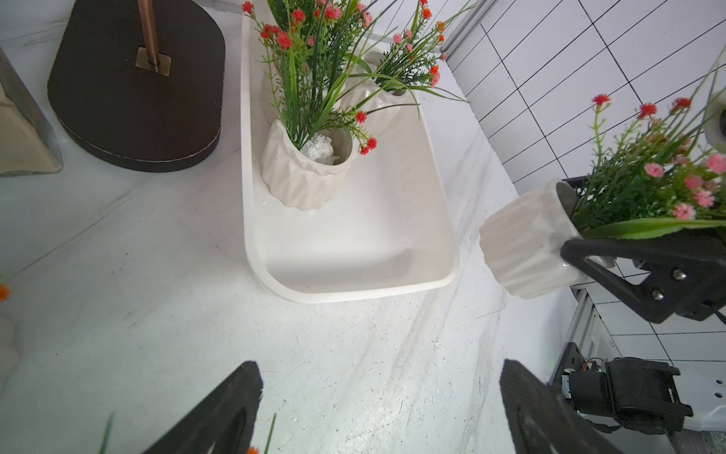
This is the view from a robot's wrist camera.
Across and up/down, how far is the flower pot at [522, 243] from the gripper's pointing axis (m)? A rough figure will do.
right 0.13 and down 0.03
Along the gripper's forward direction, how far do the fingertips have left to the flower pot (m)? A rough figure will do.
0.14
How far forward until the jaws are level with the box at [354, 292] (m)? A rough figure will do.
0.12
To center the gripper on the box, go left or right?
left
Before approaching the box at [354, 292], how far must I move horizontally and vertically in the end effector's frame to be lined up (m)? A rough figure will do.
left 0.02 and down 0.06
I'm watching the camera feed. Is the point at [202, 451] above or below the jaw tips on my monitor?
below
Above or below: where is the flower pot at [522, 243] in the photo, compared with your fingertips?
above
